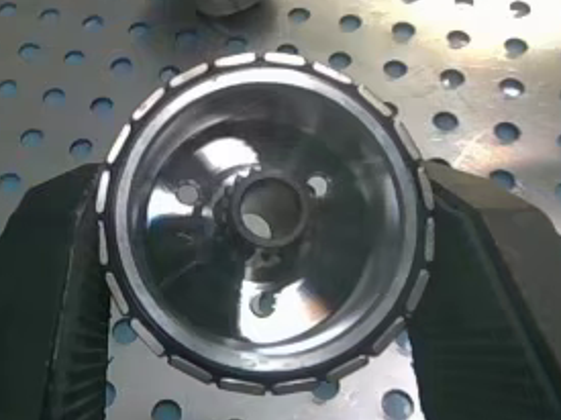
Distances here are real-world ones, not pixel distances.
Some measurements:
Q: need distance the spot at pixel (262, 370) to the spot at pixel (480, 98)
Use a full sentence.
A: The Euclidean distance from the spot at pixel (262, 370) to the spot at pixel (480, 98) measures 14.0 cm.
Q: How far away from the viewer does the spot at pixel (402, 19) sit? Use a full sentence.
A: Measured from the camera, the spot at pixel (402, 19) is 22.9 cm away.
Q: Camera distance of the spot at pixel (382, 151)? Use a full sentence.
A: In camera coordinates, the spot at pixel (382, 151) has a depth of 9.6 cm.
